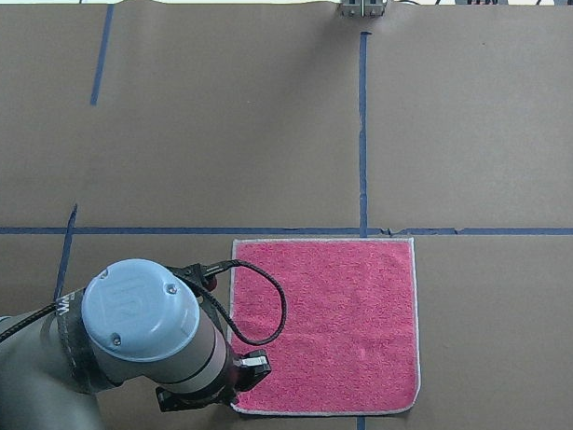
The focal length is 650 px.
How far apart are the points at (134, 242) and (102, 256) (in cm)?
4.5
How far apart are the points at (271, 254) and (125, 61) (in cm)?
39.7
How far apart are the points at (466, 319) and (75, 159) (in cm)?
59.9
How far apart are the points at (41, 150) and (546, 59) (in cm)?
76.3
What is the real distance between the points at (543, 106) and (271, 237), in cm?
44.9
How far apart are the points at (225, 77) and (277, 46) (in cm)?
9.9
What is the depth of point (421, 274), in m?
0.877
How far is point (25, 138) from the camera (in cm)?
94.3
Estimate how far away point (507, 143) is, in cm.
94.7
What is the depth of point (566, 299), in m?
0.863
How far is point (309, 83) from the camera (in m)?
0.985
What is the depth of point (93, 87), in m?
0.977
